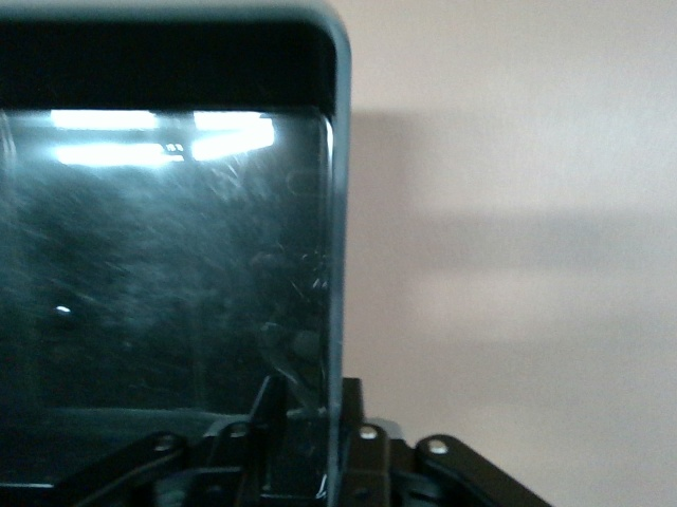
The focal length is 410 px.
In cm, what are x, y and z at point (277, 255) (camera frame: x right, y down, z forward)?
(-3.2, 0.0, 20.8)

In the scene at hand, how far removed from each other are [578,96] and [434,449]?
0.189 meters

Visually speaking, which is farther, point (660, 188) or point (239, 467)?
point (660, 188)

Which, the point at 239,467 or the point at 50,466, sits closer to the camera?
the point at 239,467

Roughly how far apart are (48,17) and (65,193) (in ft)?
0.366

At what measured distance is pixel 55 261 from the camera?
8.33 inches

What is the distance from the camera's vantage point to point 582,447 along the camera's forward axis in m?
0.231

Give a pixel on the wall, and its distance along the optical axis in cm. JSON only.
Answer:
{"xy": [423, 264], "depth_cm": 22.0}

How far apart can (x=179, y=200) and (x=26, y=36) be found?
8.7cm

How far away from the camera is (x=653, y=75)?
20.2cm

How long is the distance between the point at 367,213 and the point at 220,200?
0.246ft

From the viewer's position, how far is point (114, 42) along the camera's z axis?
0.127 m

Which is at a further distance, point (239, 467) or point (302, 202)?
point (302, 202)

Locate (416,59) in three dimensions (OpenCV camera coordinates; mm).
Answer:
(38, -99, 205)

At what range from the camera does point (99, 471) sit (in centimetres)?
10.0

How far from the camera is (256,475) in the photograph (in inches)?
4.43

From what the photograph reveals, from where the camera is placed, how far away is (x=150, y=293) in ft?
0.696

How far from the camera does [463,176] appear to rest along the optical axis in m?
0.213
